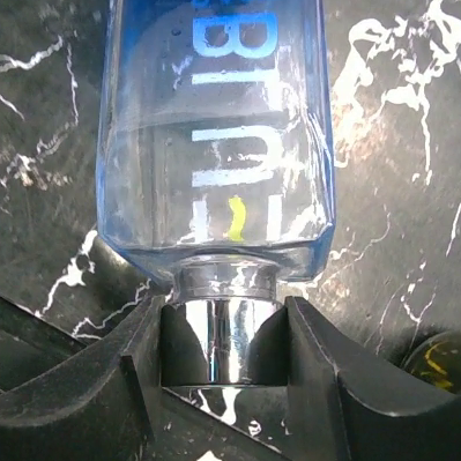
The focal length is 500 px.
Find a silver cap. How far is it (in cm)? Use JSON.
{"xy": [223, 319], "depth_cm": 12.9}
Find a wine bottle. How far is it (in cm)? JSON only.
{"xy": [458, 355], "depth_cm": 22.1}
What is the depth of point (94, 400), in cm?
7.5
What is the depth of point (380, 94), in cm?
26.1
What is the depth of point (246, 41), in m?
0.137
